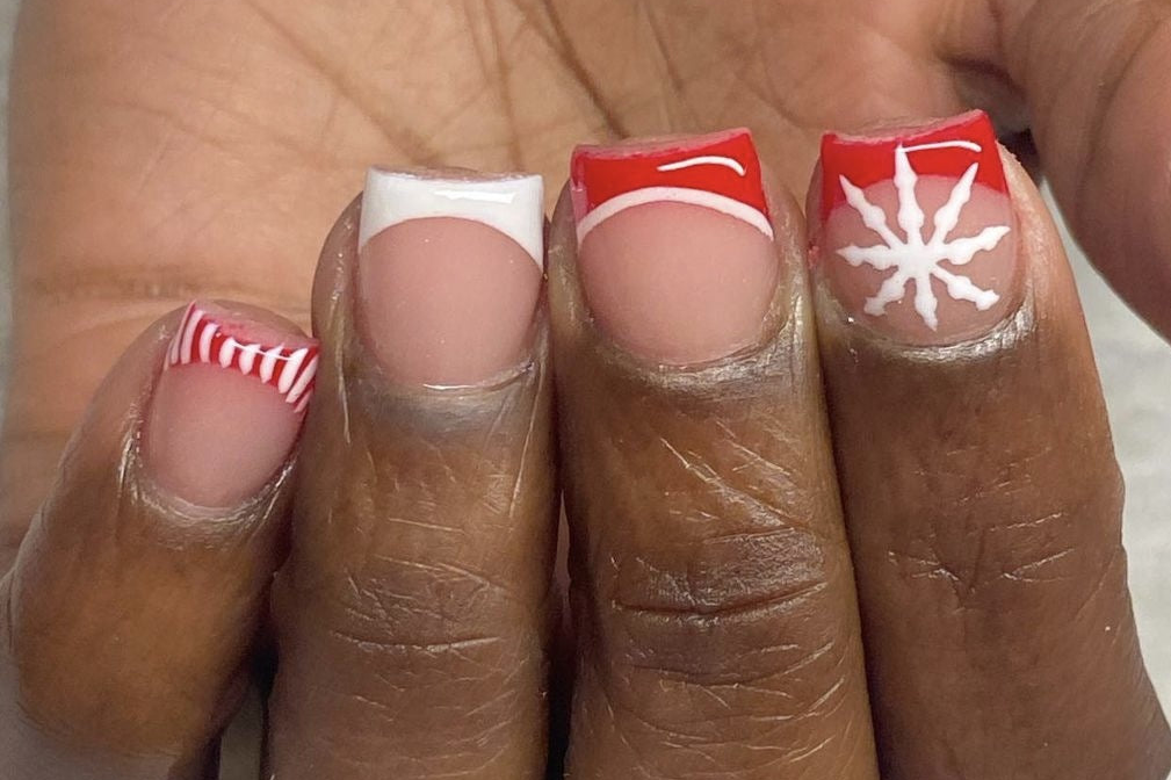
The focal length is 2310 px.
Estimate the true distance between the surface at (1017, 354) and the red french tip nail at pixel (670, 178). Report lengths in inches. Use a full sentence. The actual distance between the surface at (1017, 354) and the red french tip nail at pixel (670, 178) is close to 1.0 inches.
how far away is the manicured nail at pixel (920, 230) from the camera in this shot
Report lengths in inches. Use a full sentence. The z-distance from the camera to the manicured nail at pixel (920, 230) is 5.6 inches.
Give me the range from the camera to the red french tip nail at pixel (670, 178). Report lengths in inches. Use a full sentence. The red french tip nail at pixel (670, 178) has a depth from the camera of 5.6 inches.
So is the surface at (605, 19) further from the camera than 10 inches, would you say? No.
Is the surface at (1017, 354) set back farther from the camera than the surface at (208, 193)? No.
